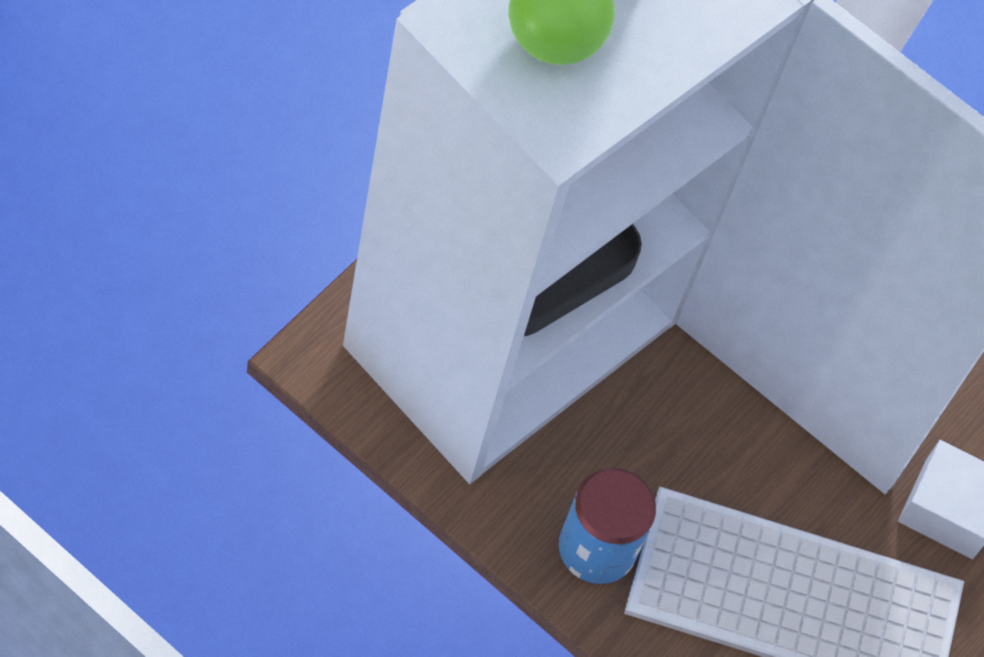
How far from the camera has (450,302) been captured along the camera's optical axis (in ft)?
7.287

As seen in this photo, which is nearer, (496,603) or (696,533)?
(696,533)

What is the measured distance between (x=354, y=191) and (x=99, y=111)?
1.234ft

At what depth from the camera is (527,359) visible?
7.485ft

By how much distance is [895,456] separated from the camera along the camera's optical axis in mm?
2424

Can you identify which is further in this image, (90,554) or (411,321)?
(90,554)

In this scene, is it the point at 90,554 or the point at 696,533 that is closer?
the point at 696,533

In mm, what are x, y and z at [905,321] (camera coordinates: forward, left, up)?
(2253, -360, 6)

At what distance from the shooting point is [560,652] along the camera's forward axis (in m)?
3.368

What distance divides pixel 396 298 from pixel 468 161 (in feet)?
1.020

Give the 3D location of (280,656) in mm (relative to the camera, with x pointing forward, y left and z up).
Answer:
(3319, 270, -420)

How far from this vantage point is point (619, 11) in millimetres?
2005

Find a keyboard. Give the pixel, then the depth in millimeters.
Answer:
(785, 588), 2417 millimeters

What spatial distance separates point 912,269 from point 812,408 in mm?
311

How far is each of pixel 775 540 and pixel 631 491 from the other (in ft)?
0.588

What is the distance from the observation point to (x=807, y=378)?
7.995 feet

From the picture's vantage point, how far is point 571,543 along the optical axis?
2.370 metres

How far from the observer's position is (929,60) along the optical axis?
151.54 inches
